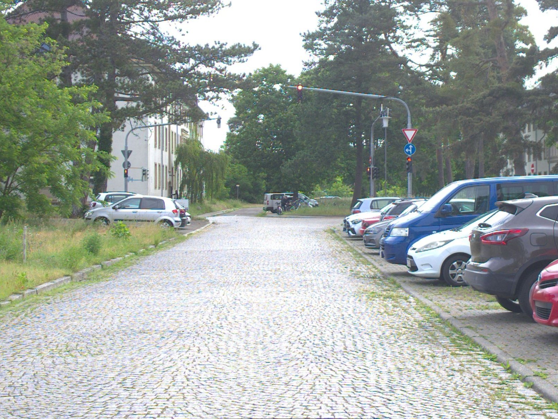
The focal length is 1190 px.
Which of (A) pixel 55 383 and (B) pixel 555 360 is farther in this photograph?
(B) pixel 555 360

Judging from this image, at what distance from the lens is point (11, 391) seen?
9.42 metres

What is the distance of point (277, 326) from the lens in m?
13.8

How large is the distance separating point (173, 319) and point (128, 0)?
49054 mm

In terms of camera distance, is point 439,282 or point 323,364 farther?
point 439,282

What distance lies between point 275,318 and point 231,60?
56172mm

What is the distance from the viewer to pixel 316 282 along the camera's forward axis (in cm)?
2149

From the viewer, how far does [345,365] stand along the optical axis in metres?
10.9

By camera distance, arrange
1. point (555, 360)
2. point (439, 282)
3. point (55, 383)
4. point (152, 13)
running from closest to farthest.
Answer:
point (55, 383) < point (555, 360) < point (439, 282) < point (152, 13)

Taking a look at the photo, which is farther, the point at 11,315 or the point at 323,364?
the point at 11,315

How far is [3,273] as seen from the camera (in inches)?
837

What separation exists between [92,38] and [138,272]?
48.7 meters

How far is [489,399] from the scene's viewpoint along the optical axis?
31.0 ft

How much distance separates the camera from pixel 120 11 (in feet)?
205

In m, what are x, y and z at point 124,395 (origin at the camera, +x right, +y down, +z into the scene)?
(-1.18, 1.41, 9.15)

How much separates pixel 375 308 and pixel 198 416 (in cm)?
860

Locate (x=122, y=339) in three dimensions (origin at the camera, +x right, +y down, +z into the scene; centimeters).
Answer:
(-166, 137, 1274)

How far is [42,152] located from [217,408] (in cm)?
3670

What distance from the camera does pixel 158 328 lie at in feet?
45.0

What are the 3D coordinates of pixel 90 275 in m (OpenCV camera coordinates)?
(-3.65, 1.27, 23.20)

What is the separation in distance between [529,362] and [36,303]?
8.72 metres

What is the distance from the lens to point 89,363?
432 inches

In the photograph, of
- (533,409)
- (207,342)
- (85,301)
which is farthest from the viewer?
(85,301)
